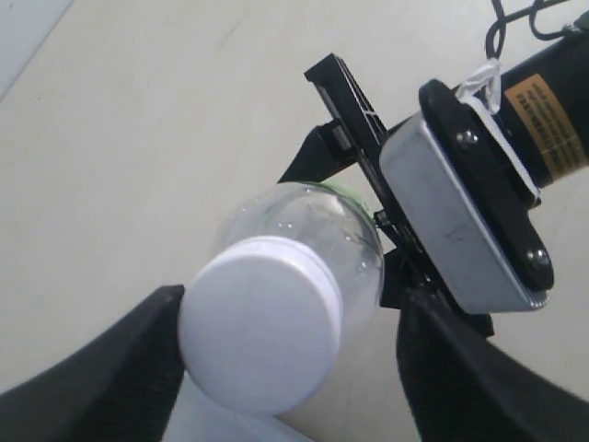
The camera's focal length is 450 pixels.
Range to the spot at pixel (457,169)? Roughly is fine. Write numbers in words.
Fifteen centimetres.

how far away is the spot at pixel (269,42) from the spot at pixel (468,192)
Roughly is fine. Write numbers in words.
Twenty-seven centimetres.

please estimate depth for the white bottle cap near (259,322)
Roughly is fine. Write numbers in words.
Eleven centimetres.

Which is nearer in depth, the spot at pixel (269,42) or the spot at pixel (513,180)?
The spot at pixel (513,180).

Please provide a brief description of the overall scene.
A black and grey mechanical gripper extends from the right and holds a transparent container with a round white cap. Two blurred dark fingers appear in the foreground at the bottom edge. The background is mostly a plain beige surface, with pale grey areas at the upper left and along the bottom.

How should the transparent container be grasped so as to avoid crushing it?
Gently, with light and even pressure.

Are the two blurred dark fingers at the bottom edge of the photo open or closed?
Open, with a gap between them.

